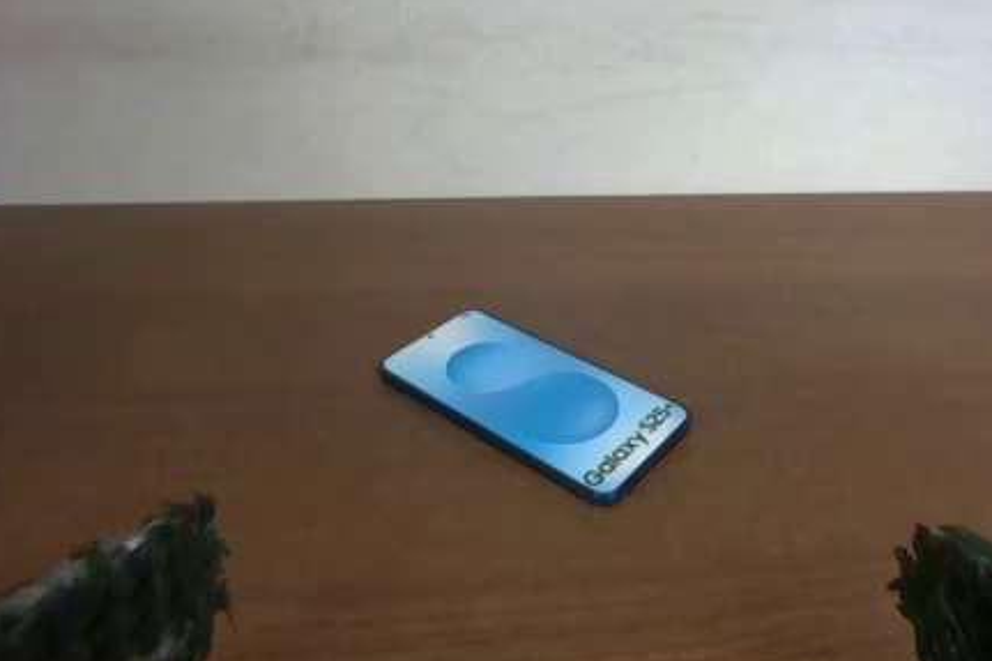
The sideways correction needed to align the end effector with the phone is 0.006 metres to the left.
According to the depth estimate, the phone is 0.375 metres from the camera.
